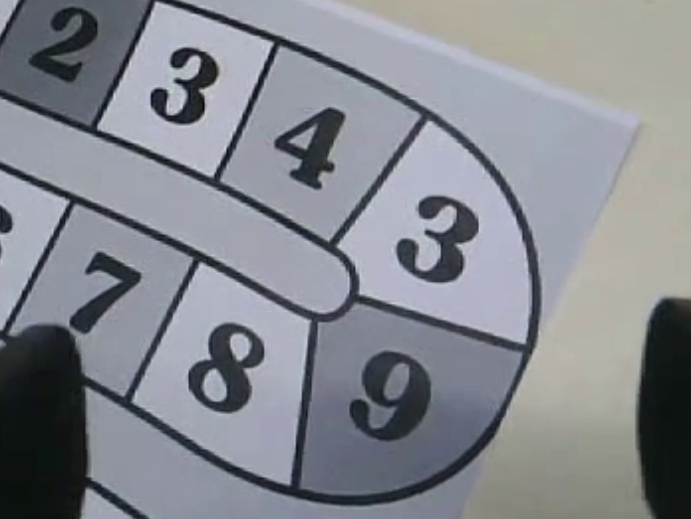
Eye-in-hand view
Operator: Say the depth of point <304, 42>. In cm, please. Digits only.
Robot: 27.8
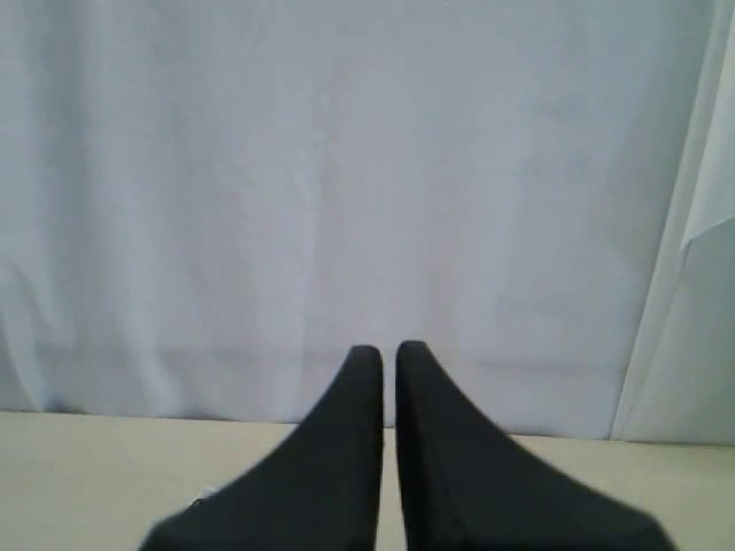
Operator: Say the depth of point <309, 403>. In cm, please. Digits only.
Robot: 87.8
